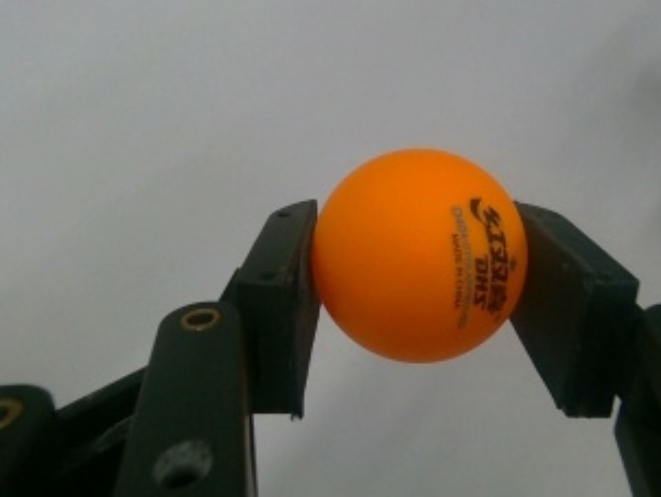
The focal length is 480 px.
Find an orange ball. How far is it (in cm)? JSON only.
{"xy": [419, 246], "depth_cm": 8.2}
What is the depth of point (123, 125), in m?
0.23
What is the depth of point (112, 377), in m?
0.19
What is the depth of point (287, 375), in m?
0.08
